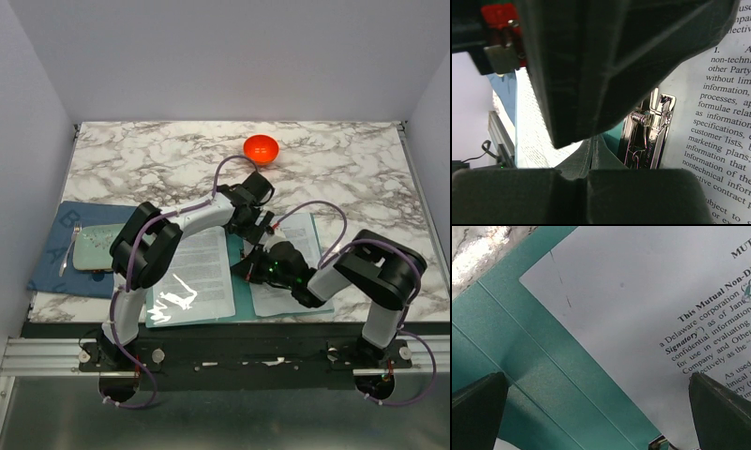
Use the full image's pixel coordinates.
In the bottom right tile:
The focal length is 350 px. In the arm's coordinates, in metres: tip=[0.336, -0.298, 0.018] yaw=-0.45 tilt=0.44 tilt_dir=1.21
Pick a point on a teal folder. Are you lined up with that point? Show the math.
Teal folder: pixel (540, 370)
Going straight down, the gripper lands at: (591, 380)
Gap right in the image: about -0.021 m
Gap up in the image: about 0.004 m
Image right, in the arm's axes = (cos(yaw), sin(yaw)) = (cos(-0.45), sin(-0.45)) = (0.900, -0.435)
Image up, in the arm's axes = (-sin(yaw), cos(yaw)) = (0.435, 0.900)
Move = gap right * image right + gap up * image up = -0.021 * (0.900, -0.435) + 0.004 * (0.435, 0.900) = (-0.017, 0.013) m
Goal = tip + move = (0.336, -0.298) + (-0.017, 0.013) = (0.319, -0.285) m
Distance to move = sqrt((-0.017)^2 + 0.013^2) = 0.021 m
Lined up (within 0.02 m)? 0.021 >= 0.02, so no
